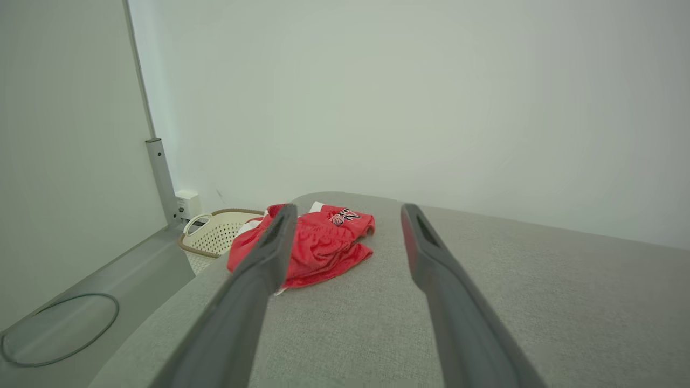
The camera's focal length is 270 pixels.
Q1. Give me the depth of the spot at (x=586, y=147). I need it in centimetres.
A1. 51.0 centimetres

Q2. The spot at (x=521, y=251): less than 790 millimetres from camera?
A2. Yes

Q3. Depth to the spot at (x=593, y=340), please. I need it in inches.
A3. 8.8 inches

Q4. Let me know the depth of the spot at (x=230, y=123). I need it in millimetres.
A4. 756 millimetres

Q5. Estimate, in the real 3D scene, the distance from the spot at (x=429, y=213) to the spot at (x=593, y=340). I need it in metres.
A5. 0.267 metres

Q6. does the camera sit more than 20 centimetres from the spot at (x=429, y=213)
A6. Yes

